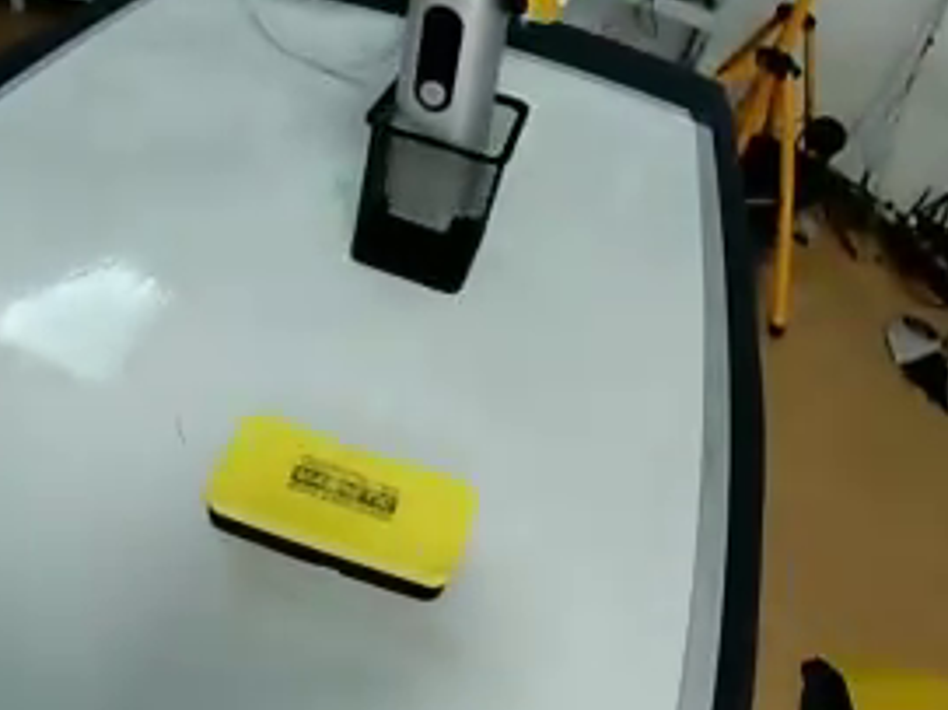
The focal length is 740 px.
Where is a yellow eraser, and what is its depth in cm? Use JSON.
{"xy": [386, 522], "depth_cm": 29.8}
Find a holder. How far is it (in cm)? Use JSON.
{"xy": [425, 253], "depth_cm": 42.5}
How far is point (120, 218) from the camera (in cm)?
44.1
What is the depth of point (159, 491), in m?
0.319
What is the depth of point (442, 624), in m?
0.296
